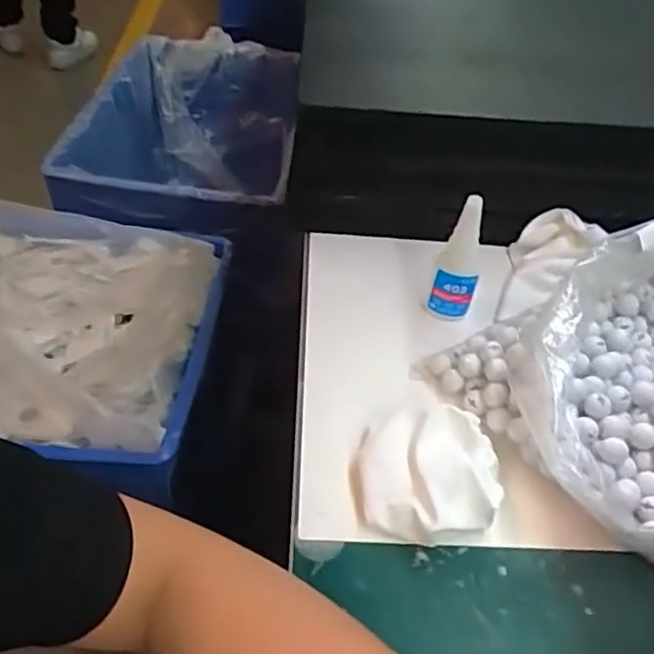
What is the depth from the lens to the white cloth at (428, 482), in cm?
42.3
